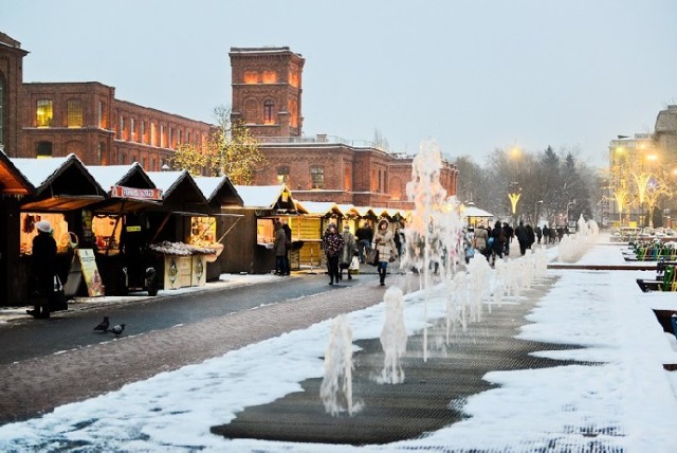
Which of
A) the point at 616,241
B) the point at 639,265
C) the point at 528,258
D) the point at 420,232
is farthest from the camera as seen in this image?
the point at 616,241

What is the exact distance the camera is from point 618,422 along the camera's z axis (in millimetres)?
8086

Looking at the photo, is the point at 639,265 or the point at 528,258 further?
the point at 639,265

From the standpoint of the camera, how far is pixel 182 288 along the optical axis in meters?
26.5

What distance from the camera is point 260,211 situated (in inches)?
1363

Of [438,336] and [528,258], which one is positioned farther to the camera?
[528,258]

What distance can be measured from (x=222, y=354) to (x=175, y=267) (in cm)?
1299

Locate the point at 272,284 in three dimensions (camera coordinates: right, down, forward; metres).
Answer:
(-2.01, 1.76, 28.94)

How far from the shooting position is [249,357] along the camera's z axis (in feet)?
40.2

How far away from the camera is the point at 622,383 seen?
9.93 metres

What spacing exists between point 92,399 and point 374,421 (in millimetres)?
3029

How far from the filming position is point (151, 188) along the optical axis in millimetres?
24719

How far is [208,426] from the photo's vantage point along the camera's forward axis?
8188 millimetres

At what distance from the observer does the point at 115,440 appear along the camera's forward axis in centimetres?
773

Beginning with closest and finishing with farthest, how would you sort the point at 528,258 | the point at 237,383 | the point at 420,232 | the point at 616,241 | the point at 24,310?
the point at 237,383 → the point at 24,310 → the point at 528,258 → the point at 420,232 → the point at 616,241

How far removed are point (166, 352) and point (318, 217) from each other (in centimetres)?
2813

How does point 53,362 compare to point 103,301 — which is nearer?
point 53,362

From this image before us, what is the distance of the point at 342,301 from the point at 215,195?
30.4 feet

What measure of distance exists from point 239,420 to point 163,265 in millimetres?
17537

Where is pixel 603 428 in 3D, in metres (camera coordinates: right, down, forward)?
(2.21, 1.68, 7.92)

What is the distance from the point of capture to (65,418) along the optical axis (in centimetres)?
866

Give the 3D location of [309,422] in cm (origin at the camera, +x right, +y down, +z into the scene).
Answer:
(-25, 171, 826)

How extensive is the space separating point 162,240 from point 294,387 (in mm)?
18437
